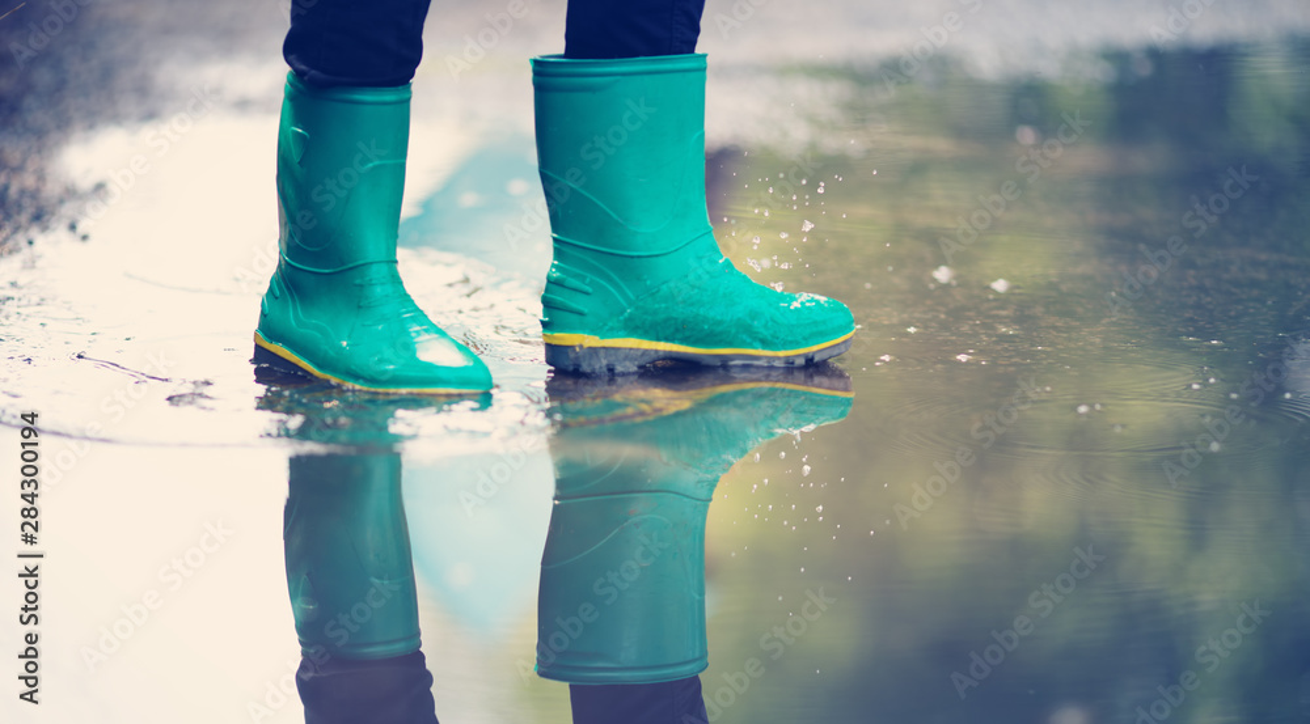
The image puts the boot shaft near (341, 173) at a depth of 1.28 m.
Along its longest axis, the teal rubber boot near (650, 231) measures 0.22 m.
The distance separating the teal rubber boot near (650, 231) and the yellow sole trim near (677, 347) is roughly 0.08 m.
